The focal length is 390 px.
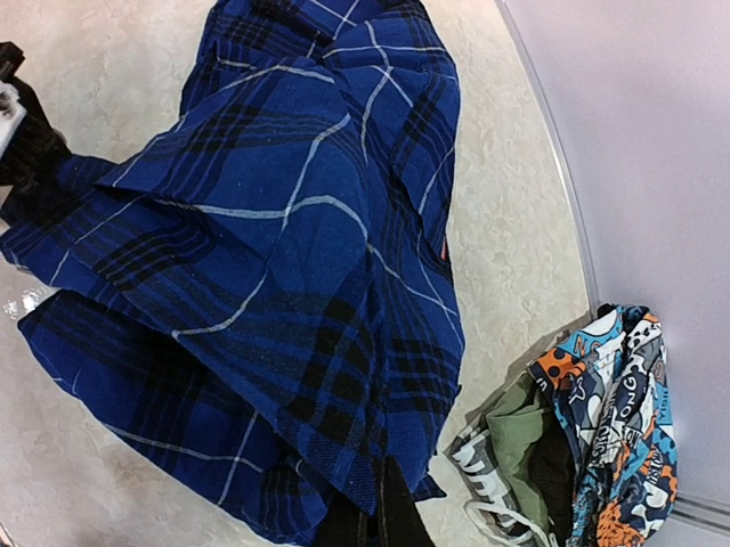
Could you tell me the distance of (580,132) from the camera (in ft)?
1.431

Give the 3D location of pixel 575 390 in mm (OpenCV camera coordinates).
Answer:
(194, 110, 315)

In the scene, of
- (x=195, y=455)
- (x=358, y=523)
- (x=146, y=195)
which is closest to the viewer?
(x=358, y=523)

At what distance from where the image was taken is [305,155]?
16.4cm

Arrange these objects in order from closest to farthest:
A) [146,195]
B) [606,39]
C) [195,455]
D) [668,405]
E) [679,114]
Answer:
[146,195]
[195,455]
[679,114]
[606,39]
[668,405]

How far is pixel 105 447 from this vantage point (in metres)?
0.242

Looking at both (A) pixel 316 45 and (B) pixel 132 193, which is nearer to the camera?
(B) pixel 132 193

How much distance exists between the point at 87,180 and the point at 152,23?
17.1cm

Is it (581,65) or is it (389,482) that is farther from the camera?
(581,65)

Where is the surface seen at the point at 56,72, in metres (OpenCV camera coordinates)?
(-0.276, -0.178, 0.237)

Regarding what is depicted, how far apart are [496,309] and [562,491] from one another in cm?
20.1

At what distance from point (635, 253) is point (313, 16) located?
459 millimetres

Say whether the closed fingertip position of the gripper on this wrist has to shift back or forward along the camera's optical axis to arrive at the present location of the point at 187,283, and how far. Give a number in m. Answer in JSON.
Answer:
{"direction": "forward", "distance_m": 0.073}

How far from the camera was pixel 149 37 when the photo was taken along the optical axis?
271mm

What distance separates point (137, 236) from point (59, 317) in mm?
83

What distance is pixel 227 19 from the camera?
11.37 inches

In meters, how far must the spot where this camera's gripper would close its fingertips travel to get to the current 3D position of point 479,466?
0.303

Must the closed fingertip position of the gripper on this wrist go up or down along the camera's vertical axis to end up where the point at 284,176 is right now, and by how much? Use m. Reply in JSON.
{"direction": "up", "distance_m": 0.094}

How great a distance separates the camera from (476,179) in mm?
391

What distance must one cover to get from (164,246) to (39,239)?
0.337 feet

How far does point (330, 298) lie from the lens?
16.3 cm

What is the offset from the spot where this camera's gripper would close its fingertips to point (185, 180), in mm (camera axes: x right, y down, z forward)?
(-88, -96, 76)

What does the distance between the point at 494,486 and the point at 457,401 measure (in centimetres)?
10.1

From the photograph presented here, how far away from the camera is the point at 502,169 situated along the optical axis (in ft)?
1.333

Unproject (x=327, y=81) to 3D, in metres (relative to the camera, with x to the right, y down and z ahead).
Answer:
(-0.021, -0.105, 0.196)

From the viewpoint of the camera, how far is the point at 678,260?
1.170 ft

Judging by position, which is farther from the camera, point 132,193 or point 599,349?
point 599,349
